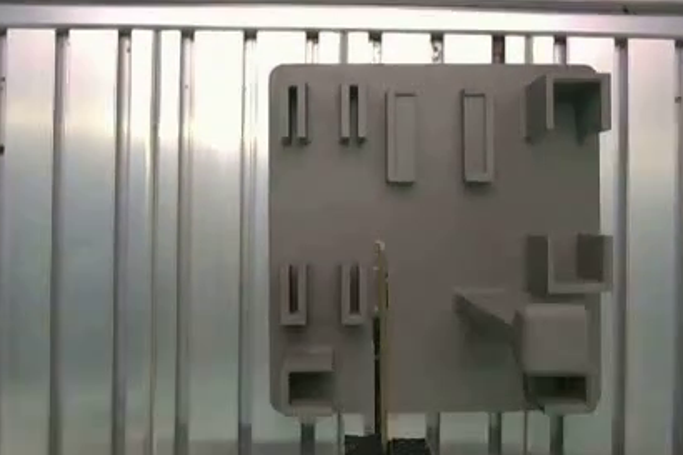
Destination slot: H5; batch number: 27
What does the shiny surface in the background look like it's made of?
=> Metal, possibly aluminum
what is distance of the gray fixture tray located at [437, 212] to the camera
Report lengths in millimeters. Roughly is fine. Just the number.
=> 412
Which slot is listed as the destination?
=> The destination slot is H5.
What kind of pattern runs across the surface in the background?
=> Vertical parallel grooves
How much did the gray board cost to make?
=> Can't tell from the photo
